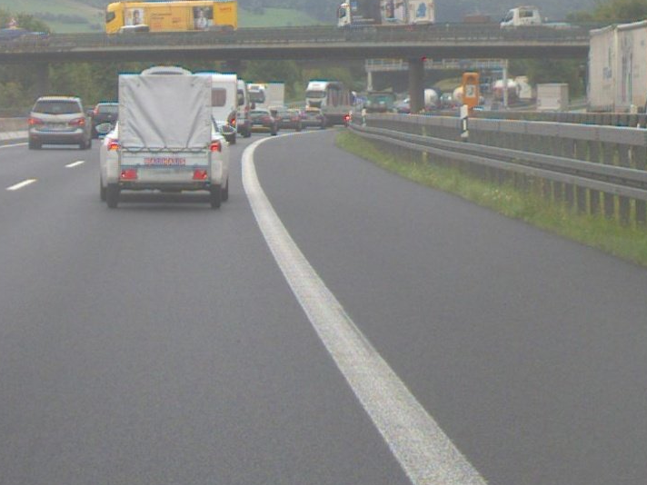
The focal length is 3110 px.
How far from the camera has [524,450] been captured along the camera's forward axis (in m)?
13.6

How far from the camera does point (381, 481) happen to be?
12.4 m

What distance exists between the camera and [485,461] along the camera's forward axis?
13.2 m

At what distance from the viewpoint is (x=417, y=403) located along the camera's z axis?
15427 mm

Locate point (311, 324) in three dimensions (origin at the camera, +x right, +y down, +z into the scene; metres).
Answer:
(-0.09, 0.55, 20.76)

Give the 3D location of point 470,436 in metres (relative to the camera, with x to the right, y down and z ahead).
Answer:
(0.66, 0.86, 14.06)

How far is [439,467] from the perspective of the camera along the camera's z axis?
506 inches

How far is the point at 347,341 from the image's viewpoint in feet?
63.3

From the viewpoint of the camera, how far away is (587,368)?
17.8 m

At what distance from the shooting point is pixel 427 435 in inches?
552

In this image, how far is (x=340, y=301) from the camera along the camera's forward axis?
23.1m
